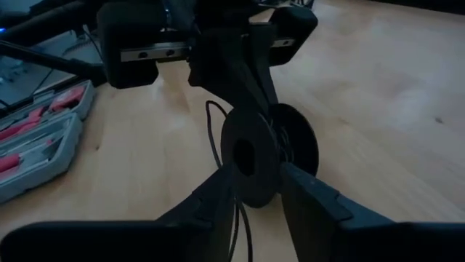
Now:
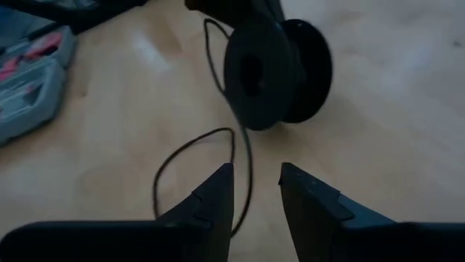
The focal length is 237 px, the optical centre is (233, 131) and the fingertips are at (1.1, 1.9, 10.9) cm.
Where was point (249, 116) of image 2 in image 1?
[245, 194]
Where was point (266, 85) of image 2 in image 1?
[257, 166]
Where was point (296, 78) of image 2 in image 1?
[284, 158]
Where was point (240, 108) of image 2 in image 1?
[235, 188]
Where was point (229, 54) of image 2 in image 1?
[224, 137]
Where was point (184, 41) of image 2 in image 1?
[191, 102]
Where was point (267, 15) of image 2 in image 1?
[258, 100]
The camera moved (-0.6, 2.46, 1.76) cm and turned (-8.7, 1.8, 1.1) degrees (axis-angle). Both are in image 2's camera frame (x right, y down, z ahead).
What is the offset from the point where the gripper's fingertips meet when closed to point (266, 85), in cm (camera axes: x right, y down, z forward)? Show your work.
In image 1: (257, 166)
Lens distortion: small
With the camera's turn undone = (257, 166) rotated by (8.7, -1.8, -1.1) degrees = (250, 129)
Parallax in y = 129 - 85 = 44 px
Pixels from centre = 129 - 131 = -2 px
Depth = (focal length × move down - pixels from centre × move ahead) / parallax = (237 × 2.46 - (-2) × 1.76) / 44 = (583.02 - (-3.52)) / 44 = 586.54 / 44 = 13.3 cm
Right of the camera = (x - centre x) × depth / focal length = (266 - 233) × 13.3 / 237 = 1.9 cm
Down from the camera = (y - centre y) × depth / focal length = (85 - 131) × 13.3 / 237 = -2.6 cm
Offset = (right, down, depth) - fingertips = (1.9, -2.6, 13.3) - (1.1, 1.9, 10.9) = (0.8, -4.5, 2.4) cm
Between the fingers? no
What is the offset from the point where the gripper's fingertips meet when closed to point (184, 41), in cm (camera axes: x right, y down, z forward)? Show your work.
In image 1: (191, 102)
Lens distortion: small
With the camera's turn undone = (191, 102) rotated by (8.7, -1.8, -1.1) degrees = (181, 65)
Parallax in y = 65 - 41 = 24 px
Pixels from centre = 65 - 131 = -66 px
Depth = (focal length × move down - pixels from centre × move ahead) / parallax = (237 × 2.46 - (-66) × 1.76) / 24 = (583.02 - (-116.16)) / 24 = 699.18 / 24 = 29.1 cm
Right of the camera ≈ -6.2 cm
Down from the camera ≈ -11.1 cm
Offset = (right, down, depth) - fingertips = (-6.2, -11.1, 29.1) - (1.1, 1.9, 10.9) = (-7.3, -13.0, 18.2) cm
Between the fingers? no
